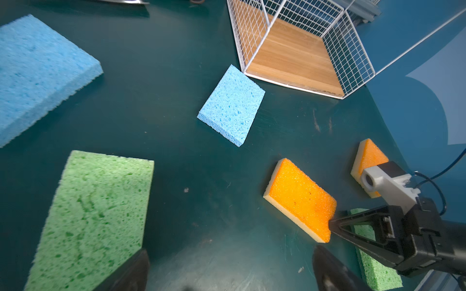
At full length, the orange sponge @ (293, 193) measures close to 11.0 cm.
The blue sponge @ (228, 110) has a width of 7.1 cm.
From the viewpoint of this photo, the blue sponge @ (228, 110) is 23.8 cm away.
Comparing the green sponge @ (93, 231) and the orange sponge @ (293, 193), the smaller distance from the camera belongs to the green sponge.
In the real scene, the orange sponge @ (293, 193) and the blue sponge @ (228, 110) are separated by 14.7 cm, point to point.
